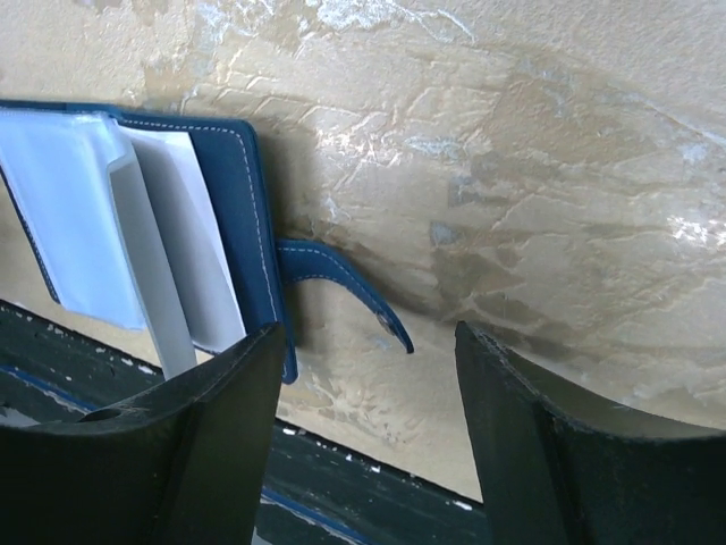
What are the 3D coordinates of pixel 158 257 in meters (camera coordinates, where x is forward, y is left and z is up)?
(0.150, 0.072, 0.008)

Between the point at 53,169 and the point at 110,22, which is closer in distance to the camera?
the point at 110,22

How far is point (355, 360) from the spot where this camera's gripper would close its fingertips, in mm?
38

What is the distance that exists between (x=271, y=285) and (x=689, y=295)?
126 mm

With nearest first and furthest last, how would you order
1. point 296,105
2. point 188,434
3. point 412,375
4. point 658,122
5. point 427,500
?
point 188,434, point 658,122, point 296,105, point 412,375, point 427,500

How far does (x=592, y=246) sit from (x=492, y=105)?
0.048 meters

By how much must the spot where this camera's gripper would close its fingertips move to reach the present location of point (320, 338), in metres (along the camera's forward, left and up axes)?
(0.036, 0.020, -0.007)

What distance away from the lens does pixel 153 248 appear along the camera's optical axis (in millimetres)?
147

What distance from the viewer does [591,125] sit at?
0.111 meters

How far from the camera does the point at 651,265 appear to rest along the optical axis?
12.2 centimetres

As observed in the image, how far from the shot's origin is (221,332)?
0.575 ft

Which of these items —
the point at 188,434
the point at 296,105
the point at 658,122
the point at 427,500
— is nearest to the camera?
the point at 188,434

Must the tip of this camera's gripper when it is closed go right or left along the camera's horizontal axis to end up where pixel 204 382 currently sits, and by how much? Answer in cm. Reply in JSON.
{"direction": "left", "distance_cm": 3.3}

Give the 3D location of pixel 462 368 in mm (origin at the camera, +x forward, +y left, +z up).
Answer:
(140, -28, -28)

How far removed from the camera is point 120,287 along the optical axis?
199 mm

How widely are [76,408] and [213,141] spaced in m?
0.253

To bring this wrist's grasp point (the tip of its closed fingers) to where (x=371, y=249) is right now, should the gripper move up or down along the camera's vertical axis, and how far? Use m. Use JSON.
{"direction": "up", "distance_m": 0.028}

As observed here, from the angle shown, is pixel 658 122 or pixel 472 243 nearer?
pixel 658 122

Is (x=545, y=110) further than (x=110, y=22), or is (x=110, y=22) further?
(x=110, y=22)

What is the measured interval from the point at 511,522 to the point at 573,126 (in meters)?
0.094

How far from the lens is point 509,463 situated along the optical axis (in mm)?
89

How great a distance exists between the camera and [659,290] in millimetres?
124

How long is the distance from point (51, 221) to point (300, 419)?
14.5cm

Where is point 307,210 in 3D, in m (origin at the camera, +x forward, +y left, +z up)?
(0.156, 0.022, 0.024)

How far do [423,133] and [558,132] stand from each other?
3.6 centimetres

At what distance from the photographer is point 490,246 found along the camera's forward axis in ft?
0.449

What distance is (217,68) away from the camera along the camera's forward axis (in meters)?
0.143
